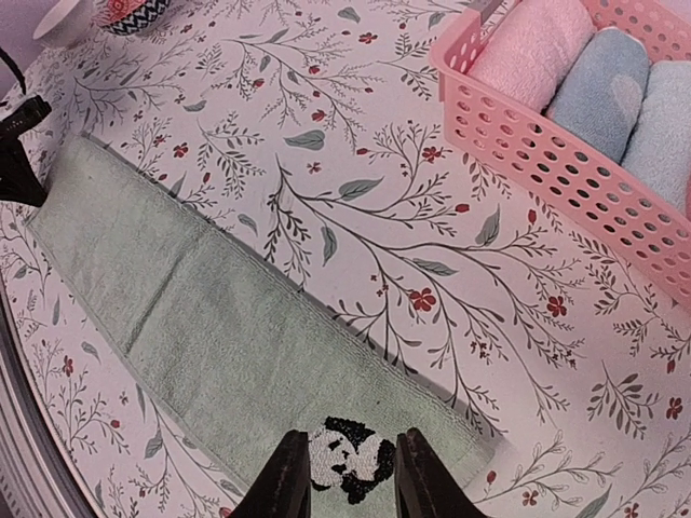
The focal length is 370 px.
- Turning the camera which way, left or right, would succeed in moving the pink roll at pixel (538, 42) toward the centre of the frame?
- right
- To approach the pink roll from the side facing the panda, do I come in from the left or right, in the camera view?
- left
- If you pan a magnifier downward starting at the photo's top edge, which of the pink roll or the panda does it pass over first?
- the pink roll
- Sweeping upward from the bottom border of the picture, would the pink roll be reached after the panda?
- yes
